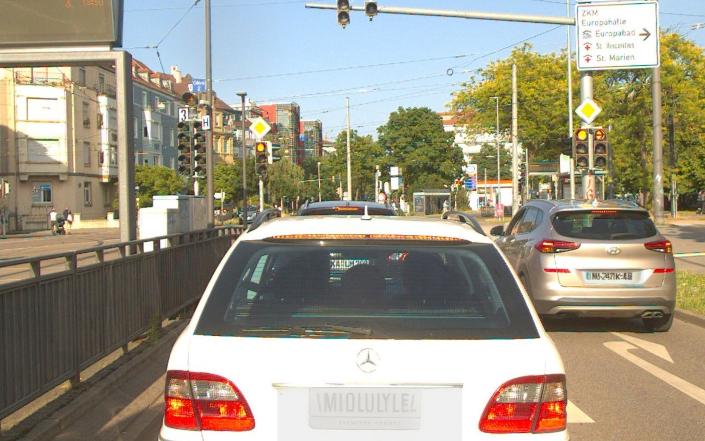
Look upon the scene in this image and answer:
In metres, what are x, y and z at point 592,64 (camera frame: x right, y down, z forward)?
(5.20, -3.21, 18.87)

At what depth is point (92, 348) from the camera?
267 inches

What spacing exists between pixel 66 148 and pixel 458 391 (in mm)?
76392

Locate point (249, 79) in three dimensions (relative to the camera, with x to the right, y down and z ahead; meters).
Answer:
(-2.64, -3.45, 22.60)

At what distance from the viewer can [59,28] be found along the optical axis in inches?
331

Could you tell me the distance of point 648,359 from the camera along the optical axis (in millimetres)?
9131

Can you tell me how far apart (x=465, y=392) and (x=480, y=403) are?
0.23 ft

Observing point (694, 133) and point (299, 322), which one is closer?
point (299, 322)

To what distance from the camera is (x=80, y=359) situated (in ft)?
21.0

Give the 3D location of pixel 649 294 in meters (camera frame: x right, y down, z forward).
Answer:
(3.54, 0.83, 10.39)

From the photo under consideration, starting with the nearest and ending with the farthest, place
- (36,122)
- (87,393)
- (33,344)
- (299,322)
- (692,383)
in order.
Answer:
(299,322), (33,344), (87,393), (692,383), (36,122)

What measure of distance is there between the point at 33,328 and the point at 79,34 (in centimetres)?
376

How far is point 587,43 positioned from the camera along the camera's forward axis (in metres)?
18.9

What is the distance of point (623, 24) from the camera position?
61.7ft

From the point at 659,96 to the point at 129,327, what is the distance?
1573 inches

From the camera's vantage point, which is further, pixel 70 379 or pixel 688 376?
pixel 688 376

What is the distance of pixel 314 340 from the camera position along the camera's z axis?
3.30m

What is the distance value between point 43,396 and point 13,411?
23.4 inches

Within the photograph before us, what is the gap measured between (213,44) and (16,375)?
30.2 ft

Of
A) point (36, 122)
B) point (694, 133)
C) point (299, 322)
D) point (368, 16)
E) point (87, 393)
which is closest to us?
point (299, 322)

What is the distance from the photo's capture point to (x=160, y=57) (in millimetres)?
25131

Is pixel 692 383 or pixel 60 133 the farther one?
pixel 60 133

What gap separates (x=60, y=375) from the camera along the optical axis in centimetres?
602
